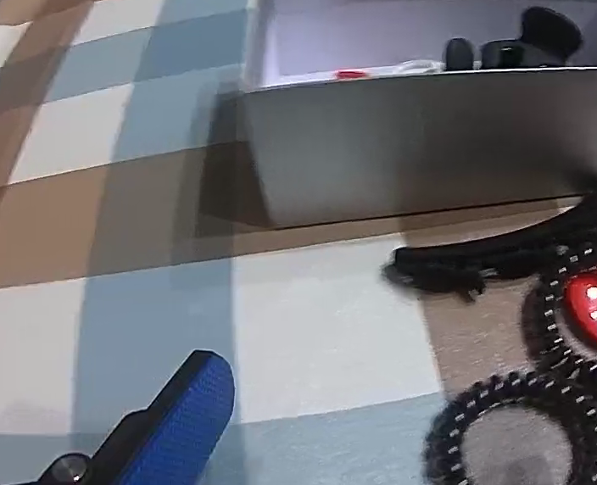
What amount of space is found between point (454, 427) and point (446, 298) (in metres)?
0.048

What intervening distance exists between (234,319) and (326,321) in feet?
0.106

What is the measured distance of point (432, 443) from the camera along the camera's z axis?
0.144 m

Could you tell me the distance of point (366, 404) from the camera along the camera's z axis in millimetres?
155

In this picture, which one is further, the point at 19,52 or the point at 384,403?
the point at 19,52

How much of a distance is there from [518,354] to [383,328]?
1.78 inches

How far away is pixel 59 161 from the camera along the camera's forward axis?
0.803 ft

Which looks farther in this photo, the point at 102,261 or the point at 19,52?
the point at 19,52

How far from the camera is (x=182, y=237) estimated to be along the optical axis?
205 mm

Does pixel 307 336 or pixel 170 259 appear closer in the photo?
pixel 307 336

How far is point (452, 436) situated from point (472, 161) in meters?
0.093

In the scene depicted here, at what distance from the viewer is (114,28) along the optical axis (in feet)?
1.052

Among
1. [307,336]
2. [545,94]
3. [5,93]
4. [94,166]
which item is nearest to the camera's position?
[545,94]

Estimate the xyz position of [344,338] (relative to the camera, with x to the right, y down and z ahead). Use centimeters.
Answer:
(1.4, 3.1, 17.0)

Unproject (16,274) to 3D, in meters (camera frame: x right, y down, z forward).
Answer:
(-0.127, 0.015, 0.207)

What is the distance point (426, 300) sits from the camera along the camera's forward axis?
6.81 inches

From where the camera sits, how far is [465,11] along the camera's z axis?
0.221 m

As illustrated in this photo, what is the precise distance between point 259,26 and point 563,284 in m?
0.143

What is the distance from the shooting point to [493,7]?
0.218m

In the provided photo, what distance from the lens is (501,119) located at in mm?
157

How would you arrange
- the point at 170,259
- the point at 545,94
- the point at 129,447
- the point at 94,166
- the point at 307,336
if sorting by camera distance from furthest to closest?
the point at 94,166 > the point at 170,259 > the point at 307,336 > the point at 545,94 > the point at 129,447

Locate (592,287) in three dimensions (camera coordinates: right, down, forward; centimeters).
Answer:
(9.8, 1.6, 15.6)

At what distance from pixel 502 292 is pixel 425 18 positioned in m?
0.137
